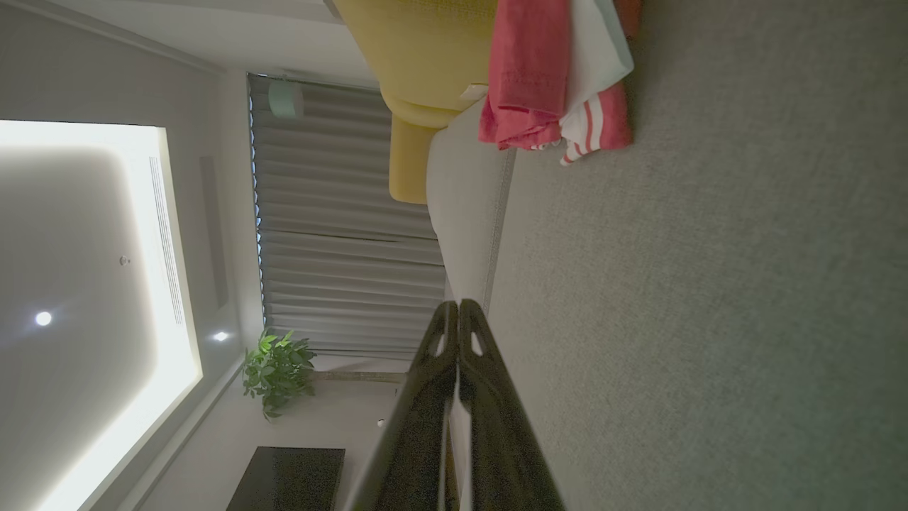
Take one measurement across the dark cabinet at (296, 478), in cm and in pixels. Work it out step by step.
True size ≈ 71.6 cm
Edges: (241, 478), (340, 478)
Size in the image = 340 - 241 = 99 px
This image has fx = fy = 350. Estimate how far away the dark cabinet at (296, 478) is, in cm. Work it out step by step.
Distance = focal length * true size / size in the image = 350 * 71.6 / 99 = 253.1 cm
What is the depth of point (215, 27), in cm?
177.0
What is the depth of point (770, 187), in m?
0.114
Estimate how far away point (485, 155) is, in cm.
67.6
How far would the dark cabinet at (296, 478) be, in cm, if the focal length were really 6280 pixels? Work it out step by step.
Distance = focal length * true size / size in the image = 6280 * 71.6 / 99 = 4541.9 cm
